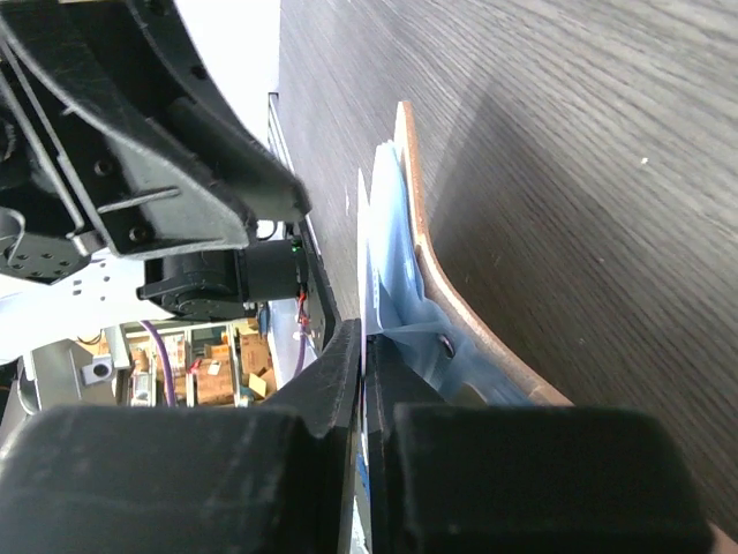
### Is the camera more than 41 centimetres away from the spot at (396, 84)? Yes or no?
no

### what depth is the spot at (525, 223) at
The spot at (525, 223) appears at a camera distance of 13.9 centimetres.

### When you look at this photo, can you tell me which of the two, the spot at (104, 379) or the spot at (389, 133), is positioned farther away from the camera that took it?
Of the spot at (104, 379) and the spot at (389, 133), the one farther from the camera is the spot at (104, 379).

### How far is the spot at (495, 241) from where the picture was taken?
The camera sees the spot at (495, 241) at a depth of 15.5 centimetres.

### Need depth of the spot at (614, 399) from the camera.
The spot at (614, 399) is at a depth of 11.2 centimetres.

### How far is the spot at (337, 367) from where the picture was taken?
From the look of it, the spot at (337, 367) is 10.2 centimetres from the camera.

